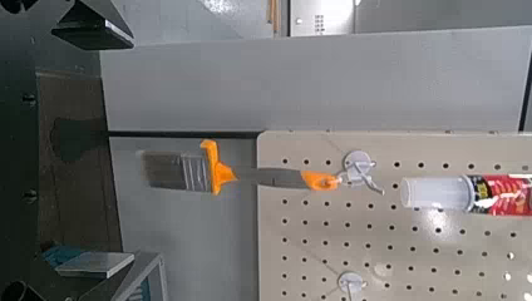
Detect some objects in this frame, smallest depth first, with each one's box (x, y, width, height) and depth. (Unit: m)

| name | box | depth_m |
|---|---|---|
| red caulk tube | [400, 174, 132, 42] | 0.241 |
| metal pegboard hook | [338, 271, 30, 30] | 0.385 |
| beige pegboard | [257, 132, 275, 169] | 0.388 |

